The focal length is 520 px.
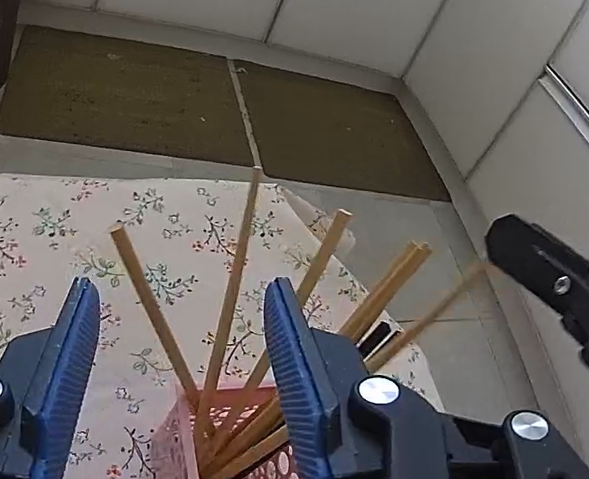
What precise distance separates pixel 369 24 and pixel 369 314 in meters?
1.065

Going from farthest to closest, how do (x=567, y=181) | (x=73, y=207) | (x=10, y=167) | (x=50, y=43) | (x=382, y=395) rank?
(x=50, y=43) > (x=567, y=181) > (x=10, y=167) > (x=73, y=207) > (x=382, y=395)

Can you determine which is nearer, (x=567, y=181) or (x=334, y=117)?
(x=567, y=181)

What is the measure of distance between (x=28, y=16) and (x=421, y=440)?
117.8cm

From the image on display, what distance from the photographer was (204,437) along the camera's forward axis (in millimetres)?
291

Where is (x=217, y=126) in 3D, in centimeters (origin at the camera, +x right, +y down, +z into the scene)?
(-15.4, -22.8, 102.1)

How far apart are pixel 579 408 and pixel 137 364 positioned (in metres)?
0.775

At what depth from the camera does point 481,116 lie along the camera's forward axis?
1062 millimetres

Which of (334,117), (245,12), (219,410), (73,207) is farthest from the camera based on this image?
(334,117)

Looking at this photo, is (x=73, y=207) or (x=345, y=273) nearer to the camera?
(x=73, y=207)

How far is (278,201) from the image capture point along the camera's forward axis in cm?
53.6

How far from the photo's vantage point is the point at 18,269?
0.376m

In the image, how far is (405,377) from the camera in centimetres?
48.2

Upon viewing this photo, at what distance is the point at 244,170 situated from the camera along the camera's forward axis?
0.971 meters

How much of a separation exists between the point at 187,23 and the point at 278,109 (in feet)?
0.938

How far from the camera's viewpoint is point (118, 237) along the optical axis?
225 millimetres

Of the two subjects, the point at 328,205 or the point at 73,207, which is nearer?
the point at 73,207

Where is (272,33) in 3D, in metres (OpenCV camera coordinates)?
(-0.040, -0.475, 1.142)

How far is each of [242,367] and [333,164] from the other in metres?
0.739

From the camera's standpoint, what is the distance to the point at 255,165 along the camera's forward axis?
99.1 centimetres

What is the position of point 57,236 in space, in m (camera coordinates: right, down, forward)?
(-0.200, 0.000, 0.407)

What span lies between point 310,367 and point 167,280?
35.4 centimetres

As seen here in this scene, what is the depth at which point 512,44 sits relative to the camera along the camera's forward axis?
3.172ft
